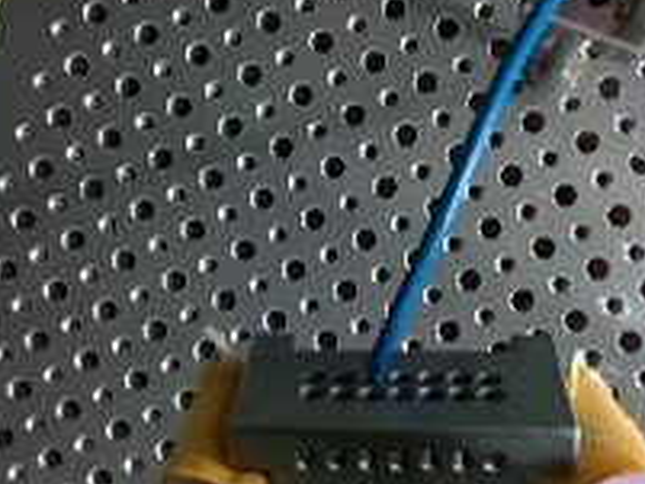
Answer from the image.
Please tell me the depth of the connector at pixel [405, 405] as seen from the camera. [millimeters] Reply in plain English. The distance from the camera to the connector at pixel [405, 405] is 115mm.
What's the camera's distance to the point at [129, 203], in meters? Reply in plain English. The range from the camera to the point at [129, 203] is 0.359m.
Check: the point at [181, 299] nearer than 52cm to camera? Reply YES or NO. YES
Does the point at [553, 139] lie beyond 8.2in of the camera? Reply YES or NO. YES
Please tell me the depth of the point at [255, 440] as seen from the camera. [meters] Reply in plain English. The point at [255, 440] has a depth from the camera of 0.115m.
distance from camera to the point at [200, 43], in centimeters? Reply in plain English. From the viewpoint of this photo, the point at [200, 43] is 35.2cm away.
